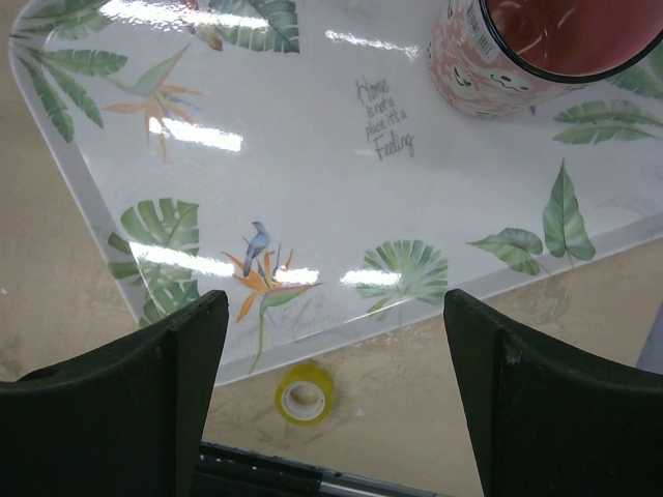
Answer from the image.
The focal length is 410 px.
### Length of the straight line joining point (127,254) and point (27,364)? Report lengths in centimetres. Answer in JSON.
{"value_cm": 14.7}

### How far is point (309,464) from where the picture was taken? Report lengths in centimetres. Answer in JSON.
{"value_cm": 36.7}

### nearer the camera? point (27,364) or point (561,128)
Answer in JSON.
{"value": "point (561,128)"}

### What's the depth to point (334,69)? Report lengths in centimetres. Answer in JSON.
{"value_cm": 28.4}

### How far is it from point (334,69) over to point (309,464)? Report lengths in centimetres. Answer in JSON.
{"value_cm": 33.1}

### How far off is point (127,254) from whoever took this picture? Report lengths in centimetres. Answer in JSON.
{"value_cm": 32.2}

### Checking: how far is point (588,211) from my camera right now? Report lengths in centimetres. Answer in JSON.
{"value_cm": 29.9}

